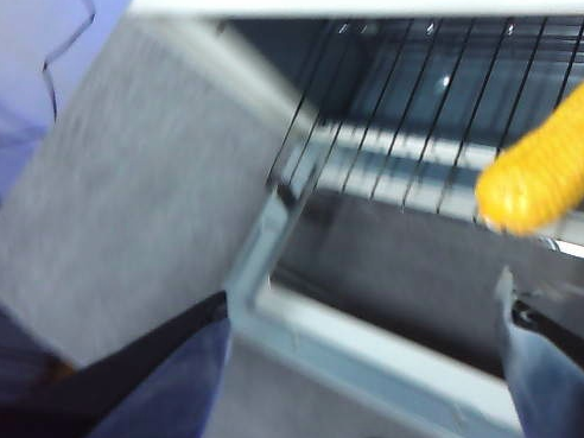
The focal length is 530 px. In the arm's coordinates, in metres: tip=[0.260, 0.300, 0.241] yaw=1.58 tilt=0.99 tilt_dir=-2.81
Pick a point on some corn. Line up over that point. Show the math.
Corn: at (545, 173)
Going straight down, the gripper lands at: (534, 433)
Gap right in the picture: about 0.043 m
Gap up in the picture: about 0.085 m
Picture right, in the arm's axes = (cos(yaw), sin(yaw)) = (cos(1.58), sin(1.58)) = (-0.009, 1.000)
Picture up, in the arm's axes = (-sin(yaw), cos(yaw)) = (-1.000, -0.009)
Move = gap right * picture right + gap up * picture up = 0.043 * (-0.009, 1.000) + 0.085 * (-1.000, -0.009) = (-0.085, 0.042) m
New position = tip + move = (0.260, 0.300) + (-0.085, 0.042) = (0.175, 0.342) m
Length of the move = sqrt((-0.085)^2 + 0.042^2) = 0.095 m
Lined up before moving (within 0.02 m)? 0.095 >= 0.02, so no
